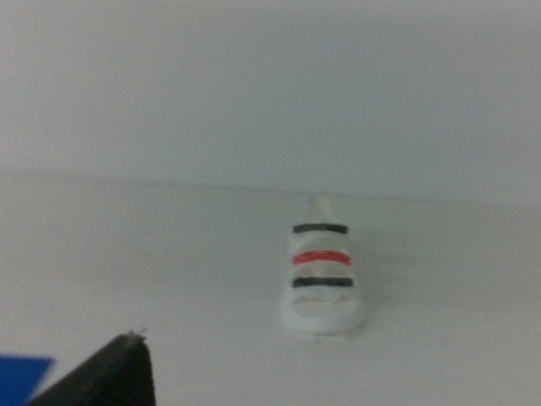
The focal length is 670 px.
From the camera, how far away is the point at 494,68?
589mm

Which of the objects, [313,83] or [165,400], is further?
[313,83]

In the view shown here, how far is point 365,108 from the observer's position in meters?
0.615

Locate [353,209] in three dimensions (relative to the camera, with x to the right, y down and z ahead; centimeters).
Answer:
(7.6, 0.6, 60.9)

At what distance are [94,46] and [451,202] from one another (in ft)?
1.170

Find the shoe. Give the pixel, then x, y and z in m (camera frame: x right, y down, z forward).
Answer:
[323, 280], at (0.035, 0.051, 0.437)

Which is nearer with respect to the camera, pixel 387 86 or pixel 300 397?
pixel 300 397

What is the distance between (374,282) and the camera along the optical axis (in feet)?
1.624

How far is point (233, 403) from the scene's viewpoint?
1.230 ft

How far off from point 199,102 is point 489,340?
0.343 metres

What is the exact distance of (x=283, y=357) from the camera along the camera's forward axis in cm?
41.2

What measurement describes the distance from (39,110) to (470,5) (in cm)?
40.5

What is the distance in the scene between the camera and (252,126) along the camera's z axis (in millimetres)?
633

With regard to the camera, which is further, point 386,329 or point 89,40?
point 89,40

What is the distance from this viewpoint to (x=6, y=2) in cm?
60.9

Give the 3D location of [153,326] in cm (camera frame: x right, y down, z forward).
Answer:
(-7.7, 8.1, 44.6)

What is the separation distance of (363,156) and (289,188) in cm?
7.9

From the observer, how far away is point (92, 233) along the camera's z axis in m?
0.575
